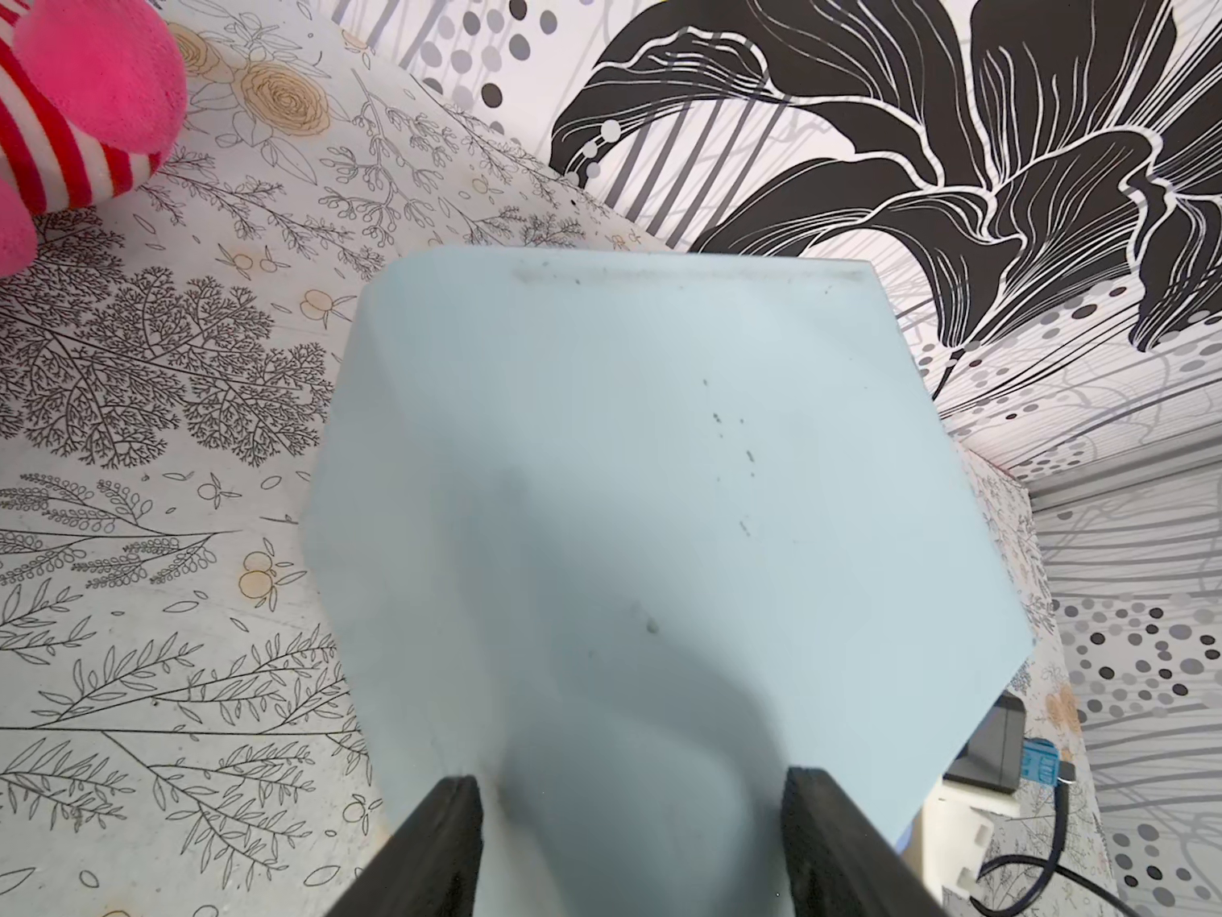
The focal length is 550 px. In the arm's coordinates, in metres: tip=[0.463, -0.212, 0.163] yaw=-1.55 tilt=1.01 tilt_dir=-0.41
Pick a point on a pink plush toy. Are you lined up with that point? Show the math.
Pink plush toy: pixel (10, 105)
Going straight down, the gripper lands at: (623, 794)
Gap right in the picture ≈ -0.149 m
Gap up in the picture ≈ 0.163 m
Picture right, in the arm's axes = (cos(yaw), sin(yaw)) = (cos(-1.55), sin(-1.55)) = (0.021, -1.000)
Picture up, in the arm's axes = (-sin(yaw), cos(yaw)) = (1.000, 0.021)
Move = gap right × picture right + gap up × picture up = -0.149 × (0.021, -1.000) + 0.163 × (1.000, 0.021) = (0.160, 0.152) m
New position = tip + move = (0.463, -0.212) + (0.160, 0.152) = (0.623, -0.060) m
Distance to move = √(0.160² + 0.152²) = 0.221 m
Lined up (within 0.02 m)? 0.221 ≥ 0.02, so no
